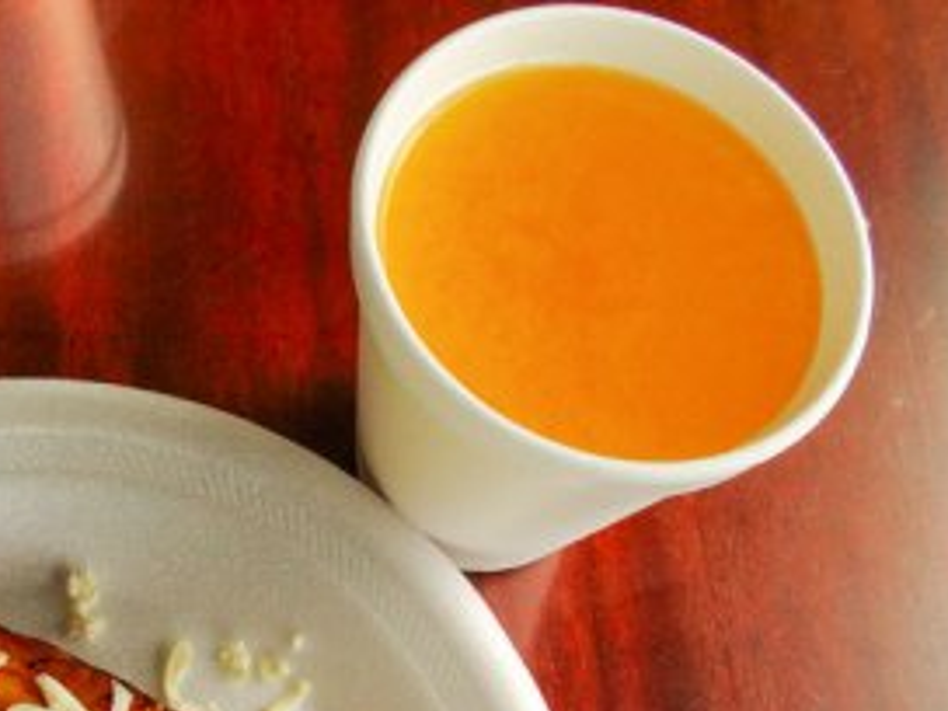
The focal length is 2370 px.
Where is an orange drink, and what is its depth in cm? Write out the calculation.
Location: (604, 263)
Edge pixels: (406, 144), (803, 378)
Apparent size = √((803 - 406)² + (378 - 144)²) = 461 px
Actual size ≈ 7.9 cm
Depth = focal length × actual size / apparent size = 2370 × 7.9 / 461 = 40.6 cm
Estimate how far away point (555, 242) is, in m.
0.41
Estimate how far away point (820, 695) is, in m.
0.47
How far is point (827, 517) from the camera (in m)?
0.48
